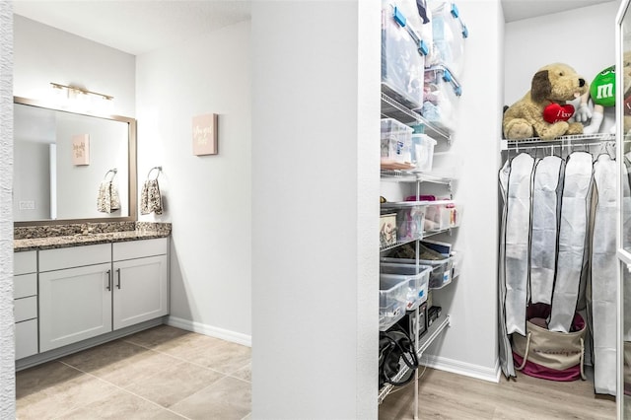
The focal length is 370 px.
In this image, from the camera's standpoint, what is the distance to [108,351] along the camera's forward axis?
9.61 feet

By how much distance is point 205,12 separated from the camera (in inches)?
112

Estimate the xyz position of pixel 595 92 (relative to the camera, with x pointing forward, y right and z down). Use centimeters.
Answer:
(255, 191, -80)

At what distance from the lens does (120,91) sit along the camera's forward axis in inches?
142

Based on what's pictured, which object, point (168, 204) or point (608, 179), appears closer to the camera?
point (608, 179)

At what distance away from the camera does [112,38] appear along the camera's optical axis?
130 inches

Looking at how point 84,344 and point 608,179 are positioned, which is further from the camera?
point 84,344

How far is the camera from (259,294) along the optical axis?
134cm

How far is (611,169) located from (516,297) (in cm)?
100

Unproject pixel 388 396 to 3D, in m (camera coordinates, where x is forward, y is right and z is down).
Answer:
(2.20, 0.43, 1.09)

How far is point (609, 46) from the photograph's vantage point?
260 cm

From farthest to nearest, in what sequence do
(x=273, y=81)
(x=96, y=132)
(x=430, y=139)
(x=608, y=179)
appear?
(x=96, y=132)
(x=608, y=179)
(x=430, y=139)
(x=273, y=81)

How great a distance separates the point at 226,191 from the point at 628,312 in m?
2.67

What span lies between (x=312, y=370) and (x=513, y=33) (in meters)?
2.97

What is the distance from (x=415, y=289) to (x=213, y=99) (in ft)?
7.81

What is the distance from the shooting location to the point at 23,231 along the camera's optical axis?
2.93 m

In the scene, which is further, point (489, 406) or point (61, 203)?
point (61, 203)

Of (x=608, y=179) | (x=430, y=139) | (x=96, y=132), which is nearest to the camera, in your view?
(x=430, y=139)

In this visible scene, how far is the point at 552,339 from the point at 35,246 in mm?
3519

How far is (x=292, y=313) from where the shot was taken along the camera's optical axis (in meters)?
1.26

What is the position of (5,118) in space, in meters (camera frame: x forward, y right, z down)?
(0.45, -0.38, -0.11)

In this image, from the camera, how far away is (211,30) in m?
3.17

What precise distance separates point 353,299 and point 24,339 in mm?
2544
